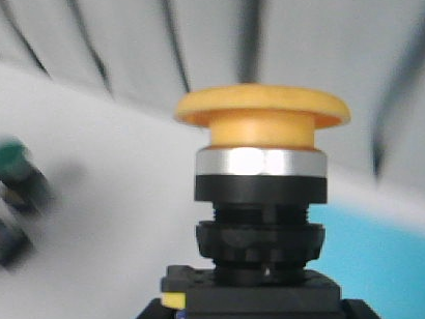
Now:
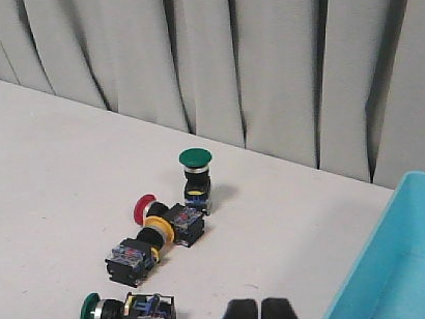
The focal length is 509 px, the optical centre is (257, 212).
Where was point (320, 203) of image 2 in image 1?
[188, 191]
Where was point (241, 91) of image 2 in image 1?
[83, 30]
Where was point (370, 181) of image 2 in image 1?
hidden
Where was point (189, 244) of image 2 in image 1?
[10, 266]
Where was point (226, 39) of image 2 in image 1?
out of view
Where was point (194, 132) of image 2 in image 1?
[46, 71]
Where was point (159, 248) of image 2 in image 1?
out of view
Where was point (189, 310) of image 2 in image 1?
out of view
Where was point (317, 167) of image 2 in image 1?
hidden
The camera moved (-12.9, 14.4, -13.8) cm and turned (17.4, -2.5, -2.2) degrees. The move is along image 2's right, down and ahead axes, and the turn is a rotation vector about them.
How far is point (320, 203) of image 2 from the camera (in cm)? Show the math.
In image 1: (188, 191)
Lens distortion: small
Corrected for the turn = (188, 191) rotated by (-17.4, 2.5, 2.2) degrees = (207, 346)
Shift in y = 346 - 203 = 143 px
Pixels from centre = 346 - 212 = 134 px
Depth = (focal length · move down - pixels from centre · move ahead) / shift = (509 · 14.4 - 134 · (-13.8)) / 143 = (7329.6 - (-1849.2)) / 143 = 9178.8 / 143 = 64.2 cm
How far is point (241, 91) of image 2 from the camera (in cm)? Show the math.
In image 1: (83, 30)
Lens distortion: small
Corrected for the turn = (83, 30) rotated by (-17.4, 2.5, 2.2) degrees = (121, 187)
Shift in x = 121 - 241 = -120 px
Pixels from centre = 121 - 257 = -136 px
Depth = (focal length · move right - pixels from centre · move ahead) / shift = (509 · (-12.9) - (-136) · (-13.8)) / (-120) = (-6566.1 - 1876.8) / (-120) = -8442.9 / (-120) = 70.4 cm
